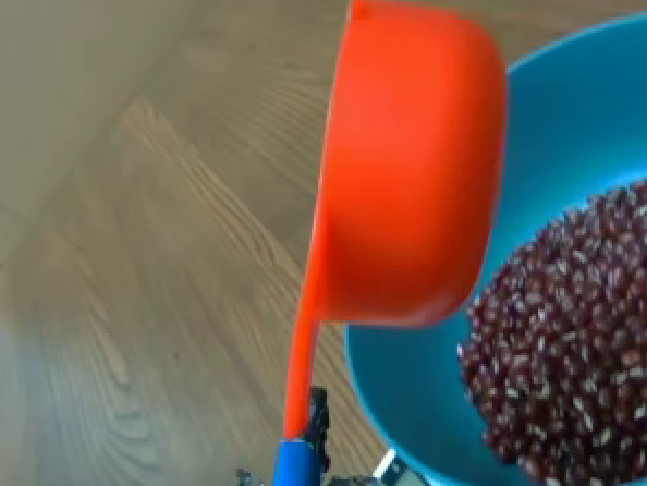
Could you check if the spot at pixel (293, 277) is closer to the camera than 80 cm? Return JSON.
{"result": true}

How far back from the lens is the spot at pixel (186, 269)? Measure in centimetres. Round it. Return JSON.
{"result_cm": 58}

Given 75 cm, is the spot at pixel (166, 393) nearer the camera than that? Return JSON.
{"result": true}

How much distance separates the camera from the spot at pixel (295, 51)? Measure in centimetres. Round it. Return JSON.
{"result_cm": 67}

